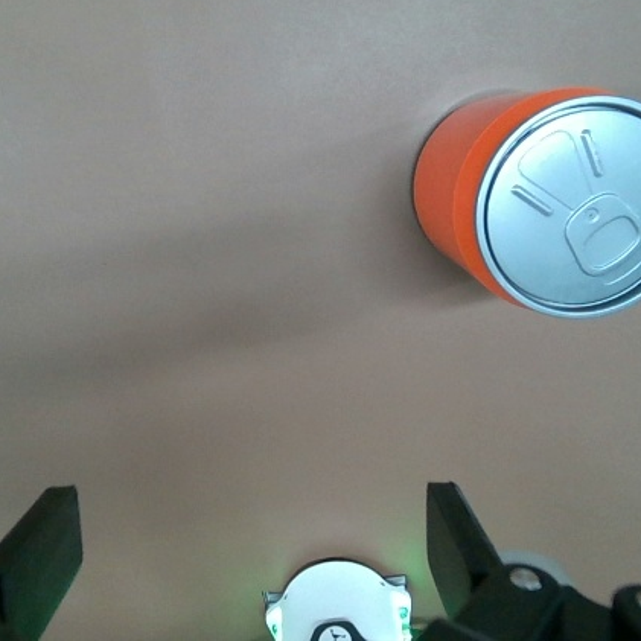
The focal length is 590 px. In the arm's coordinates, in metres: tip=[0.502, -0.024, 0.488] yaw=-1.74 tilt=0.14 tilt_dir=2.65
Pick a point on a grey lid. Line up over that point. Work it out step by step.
Grey lid: pixel (586, 203)
Where the gripper would land: (297, 223)
Offset right in the picture ≈ 0.217 m
Offset up in the picture ≈ 0.044 m
Picture right, in the arm's axes = (cos(yaw), sin(yaw)) = (cos(-1.74), sin(-1.74)) = (-0.168, -0.986)
Picture up, in the arm's axes = (-sin(yaw), cos(yaw)) = (0.986, -0.168)
Move = offset right · picture right + offset up · picture up = 0.217 · (-0.168, -0.986) + 0.044 · (0.986, -0.168) = (0.007, -0.221) m
New position = tip + move = (0.502, -0.024) + (0.007, -0.221) = (0.509, -0.245) m
Distance to move = √(0.007² + (-0.221)²) = 0.221 m
Already lined up (within 0.02 m)? 0.221 ≥ 0.02, so no
